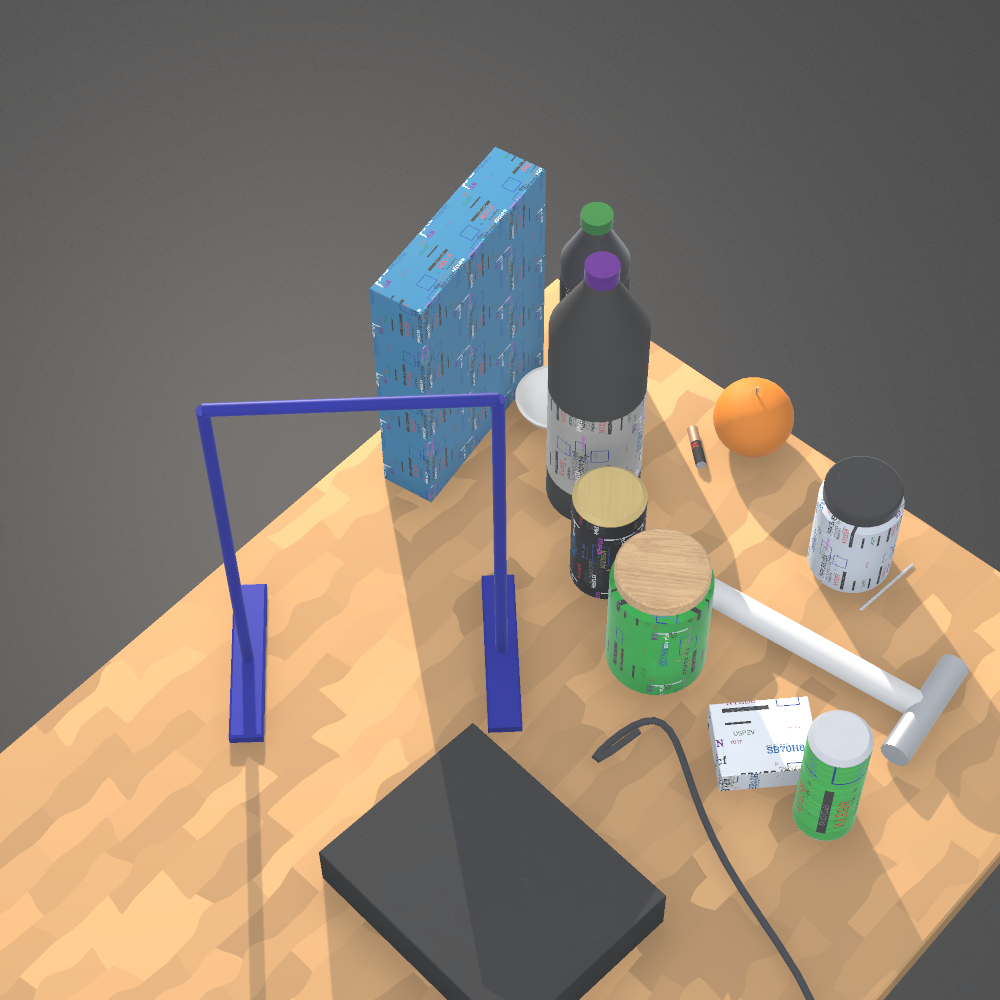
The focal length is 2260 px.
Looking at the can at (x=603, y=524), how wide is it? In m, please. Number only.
0.06
